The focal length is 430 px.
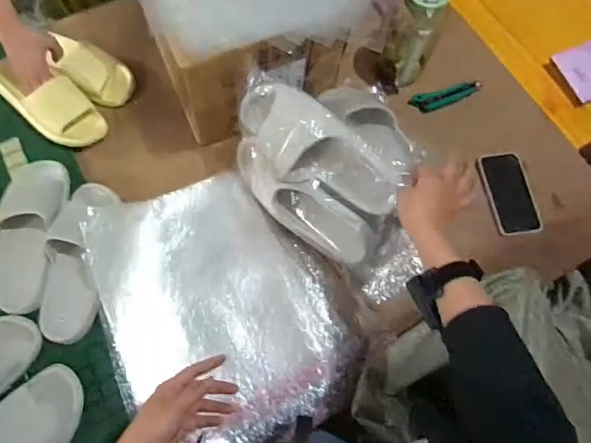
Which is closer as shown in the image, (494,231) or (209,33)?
(209,33)

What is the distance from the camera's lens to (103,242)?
2.227ft

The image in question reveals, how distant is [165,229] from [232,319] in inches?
7.64

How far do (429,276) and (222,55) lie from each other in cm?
41.9

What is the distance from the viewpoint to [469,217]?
83.8 centimetres

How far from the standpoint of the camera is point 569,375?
681 mm

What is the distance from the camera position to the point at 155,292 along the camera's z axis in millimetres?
693

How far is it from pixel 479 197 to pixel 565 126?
0.879ft

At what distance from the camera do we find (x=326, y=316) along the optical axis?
0.721m

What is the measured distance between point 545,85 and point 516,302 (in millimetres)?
493

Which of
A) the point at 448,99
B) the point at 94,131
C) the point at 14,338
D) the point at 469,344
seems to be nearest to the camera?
the point at 469,344

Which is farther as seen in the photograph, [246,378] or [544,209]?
[544,209]

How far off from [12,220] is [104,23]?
47.8 cm

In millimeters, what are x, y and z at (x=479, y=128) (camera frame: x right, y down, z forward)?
(358, -182, 870)

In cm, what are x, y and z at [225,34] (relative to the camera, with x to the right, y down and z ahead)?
(-11.8, -31.4, 72.0)

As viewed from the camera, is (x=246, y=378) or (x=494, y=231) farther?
(x=494, y=231)

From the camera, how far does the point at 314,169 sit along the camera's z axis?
0.639 m

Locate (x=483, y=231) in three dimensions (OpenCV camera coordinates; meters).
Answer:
(0.348, 0.018, 0.830)

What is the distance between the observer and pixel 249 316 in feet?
2.312

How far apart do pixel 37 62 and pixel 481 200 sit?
845 mm

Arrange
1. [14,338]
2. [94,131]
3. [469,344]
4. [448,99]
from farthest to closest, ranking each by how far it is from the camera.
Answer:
[448,99] > [94,131] > [14,338] > [469,344]

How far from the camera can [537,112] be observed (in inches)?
31.48

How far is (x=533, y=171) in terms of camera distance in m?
0.816
